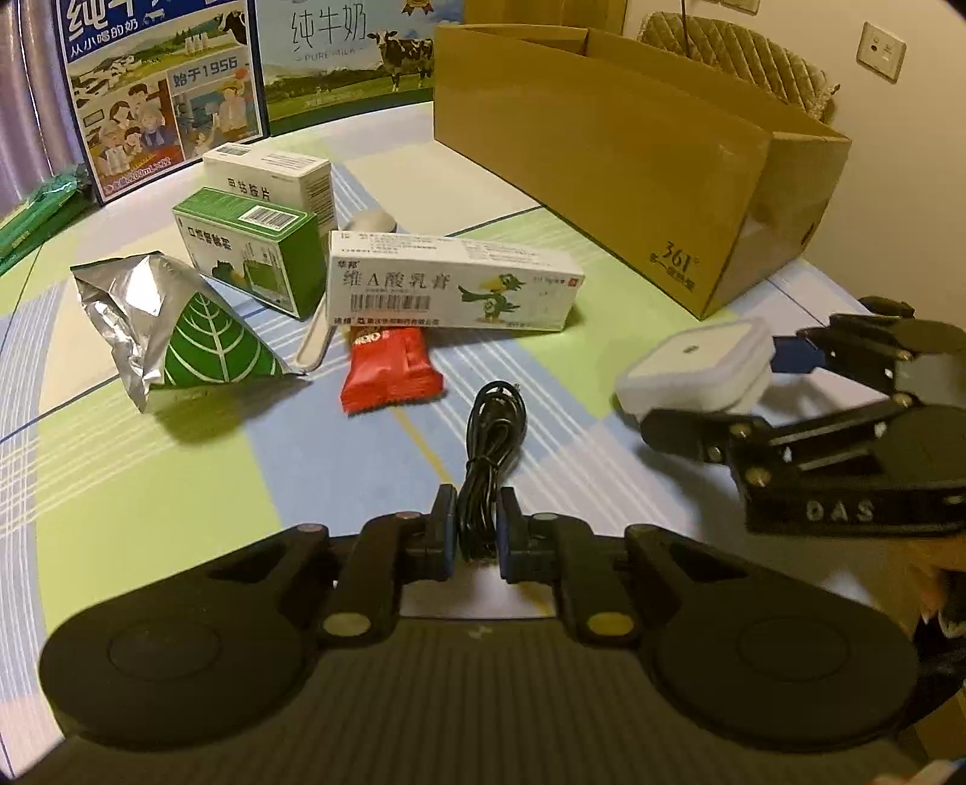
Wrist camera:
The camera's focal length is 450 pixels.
Copying the photo's arrangement of the foil leaf pouch and the red packet @ (390, 369) onto a shelf, which side would the foil leaf pouch occupy, left or right?
Answer: left
To drag a cursor across this photo from the red packet @ (390, 369) to the foil leaf pouch, which way would you move the mouse, right or left?
Answer: left
Sweeping sideways from the photo's centre, which direction gets you to the green box @ (263, 249) before you hit the edge, right or left?
Answer: left
